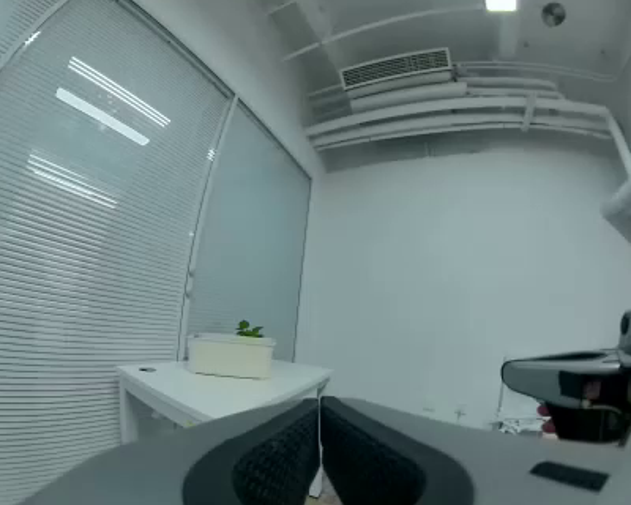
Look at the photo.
lens-to-point (462, 216) distance: 1.92 m
depth of point (144, 139): 0.90 m
point (155, 141) z-depth: 0.95 m
